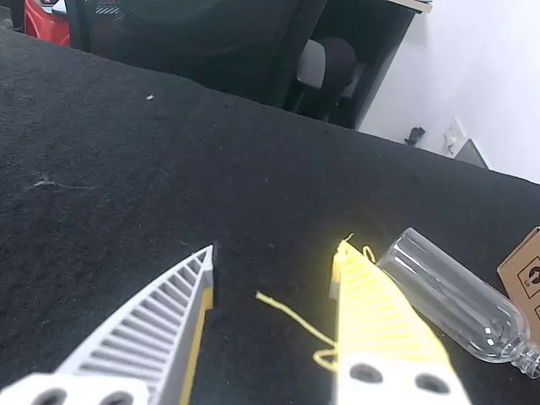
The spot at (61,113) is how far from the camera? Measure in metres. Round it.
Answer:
Close to 0.32m.
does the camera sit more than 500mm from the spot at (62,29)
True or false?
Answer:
true
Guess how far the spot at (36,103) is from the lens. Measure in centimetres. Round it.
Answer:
I'd say 33cm.
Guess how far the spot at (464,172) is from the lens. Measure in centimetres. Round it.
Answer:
About 43cm from the camera.
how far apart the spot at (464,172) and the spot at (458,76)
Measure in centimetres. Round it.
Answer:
The distance is about 126cm.
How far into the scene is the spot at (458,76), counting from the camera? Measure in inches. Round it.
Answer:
58in, roughly.
